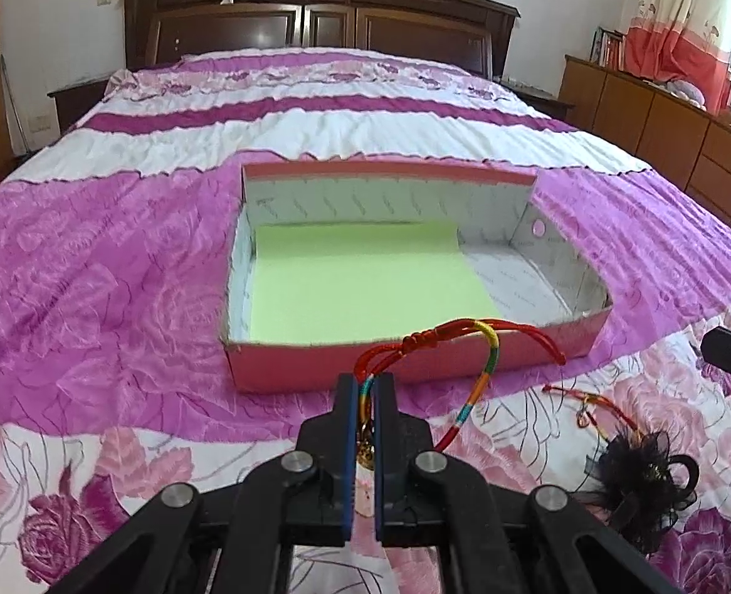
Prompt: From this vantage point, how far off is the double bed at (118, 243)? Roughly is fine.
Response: It's roughly 0.31 m from the lens.

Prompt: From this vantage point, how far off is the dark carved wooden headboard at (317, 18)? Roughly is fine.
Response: It's roughly 1.45 m from the lens.

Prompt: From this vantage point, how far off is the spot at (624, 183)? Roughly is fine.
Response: It's roughly 0.66 m from the lens.

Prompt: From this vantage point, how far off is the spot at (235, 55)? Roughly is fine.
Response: It's roughly 1.21 m from the lens.

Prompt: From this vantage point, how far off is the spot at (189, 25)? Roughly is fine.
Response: It's roughly 1.32 m from the lens.

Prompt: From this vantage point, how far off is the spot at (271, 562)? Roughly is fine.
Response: It's roughly 0.05 m from the lens.

